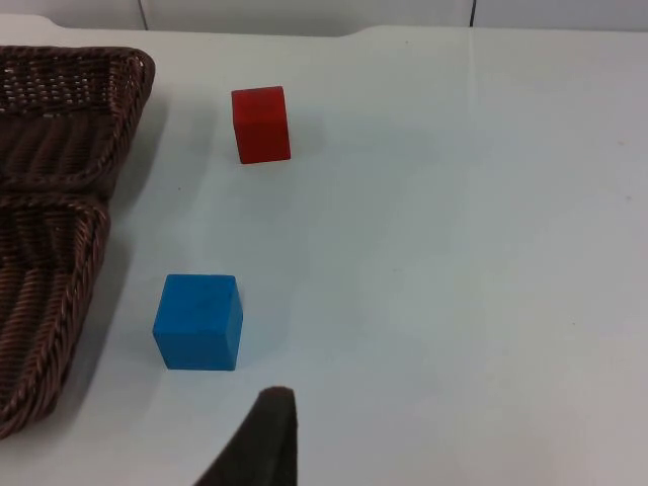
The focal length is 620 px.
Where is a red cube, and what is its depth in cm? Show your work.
Position in the image: (261, 124)
Edges: (257, 88), (264, 161)
Span in the image = sqrt((264 - 257)^2 + (161 - 88)^2) = 73 px
Physical span ≈ 6.7 cm
Depth = focal length * physical span / span in the image = 620 * 6.7 / 73 = 56.9 cm
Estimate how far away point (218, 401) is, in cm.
42.4
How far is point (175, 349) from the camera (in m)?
0.420
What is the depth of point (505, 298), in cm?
47.2
